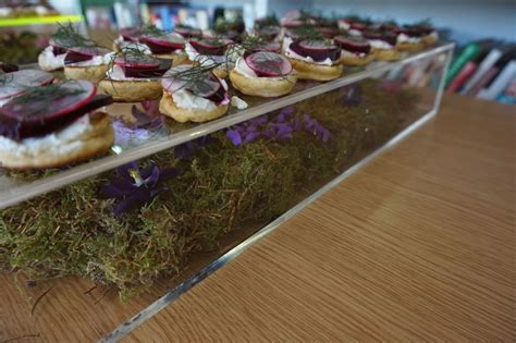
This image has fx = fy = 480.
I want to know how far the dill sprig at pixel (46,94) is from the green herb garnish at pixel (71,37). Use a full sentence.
The segment joining the dill sprig at pixel (46,94) and the green herb garnish at pixel (71,37) has a length of 15.5 cm.
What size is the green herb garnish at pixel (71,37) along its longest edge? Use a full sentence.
The length of the green herb garnish at pixel (71,37) is about 3.5 cm.
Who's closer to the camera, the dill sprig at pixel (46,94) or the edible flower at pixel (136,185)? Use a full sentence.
Between the dill sprig at pixel (46,94) and the edible flower at pixel (136,185), the one closer to the camera is the dill sprig.
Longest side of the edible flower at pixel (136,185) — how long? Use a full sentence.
The estimate for the length of the edible flower at pixel (136,185) is 4.1 cm.
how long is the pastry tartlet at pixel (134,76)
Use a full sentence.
In the real world, the longest dimension of the pastry tartlet at pixel (134,76) is about 4.6 cm.
